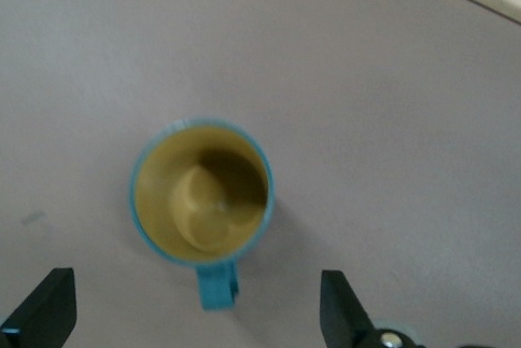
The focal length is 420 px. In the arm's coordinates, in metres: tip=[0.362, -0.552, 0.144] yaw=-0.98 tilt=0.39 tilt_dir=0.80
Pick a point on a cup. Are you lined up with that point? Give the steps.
Cup: pixel (202, 180)
Spot straight below the gripper: (216, 284)
Offset right in the image ≈ -0.019 m
Offset up in the image ≈ 0.074 m
Image right, in the arm's axes = (cos(yaw), sin(yaw)) = (cos(-0.98), sin(-0.98)) = (0.557, -0.830)
Image up, in the arm's axes = (-sin(yaw), cos(yaw)) = (0.830, 0.557)
Move = offset right × image right + offset up × image up = -0.019 × (0.557, -0.830) + 0.074 × (0.830, 0.557) = (0.051, 0.057) m
Goal = tip + move = (0.362, -0.552) + (0.051, 0.057) = (0.413, -0.495) m
Distance to move = √(0.051² + 0.057²) = 0.076 m
Lined up (within 0.02 m)? 0.076 ≥ 0.02, so no
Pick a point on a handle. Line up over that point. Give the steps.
Handle: pixel (216, 279)
Spot straight below the gripper: (216, 284)
Offset right in the image ≈ 0.001 m
Offset up in the image ≈ 0.003 m
Image right, in the arm's axes = (cos(yaw), sin(yaw)) = (cos(-0.98), sin(-0.98)) = (0.557, -0.830)
Image up, in the arm's axes = (-sin(yaw), cos(yaw)) = (0.830, 0.557)
Move = offset right × image right + offset up × image up = 0.001 × (0.557, -0.830) + 0.003 × (0.830, 0.557) = (0.003, 0.001) m
Goal = tip + move = (0.362, -0.552) + (0.003, 0.001) = (0.365, -0.551) m
Distance to move = √(0.003² + 0.001²) = 0.003 m
Already lined up (within 0.02 m)? 0.003 < 0.02, so yes
